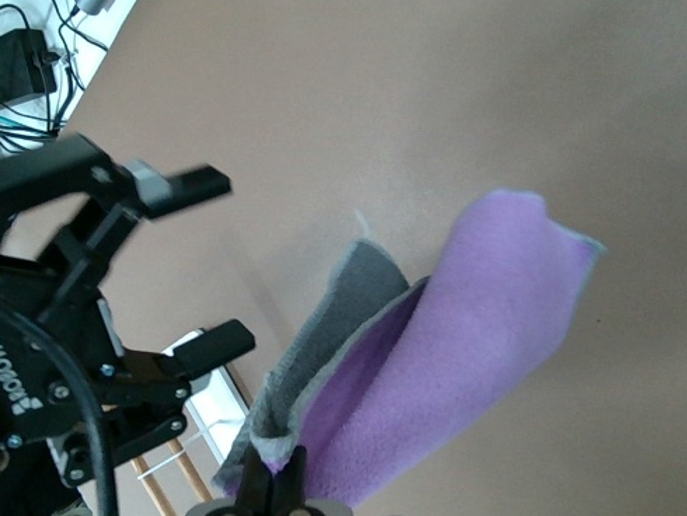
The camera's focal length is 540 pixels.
State how much farther from the camera pixel 157,187 is than the towel seen at 452,342.
A: 3.4 cm B: 6.1 cm
B

State how much farther from the camera pixel 386,146 is than pixel 569,17.
A: 18.1 cm B: 5.3 cm C: 9.8 cm
C

State how much farther from the camera pixel 247,180 is than pixel 314,34.
A: 8.8 cm B: 17.6 cm C: 12.5 cm
A

Quick one: depth of pixel 446,39?
A: 42.0 cm B: 73.8 cm C: 227.6 cm D: 129.6 cm
A

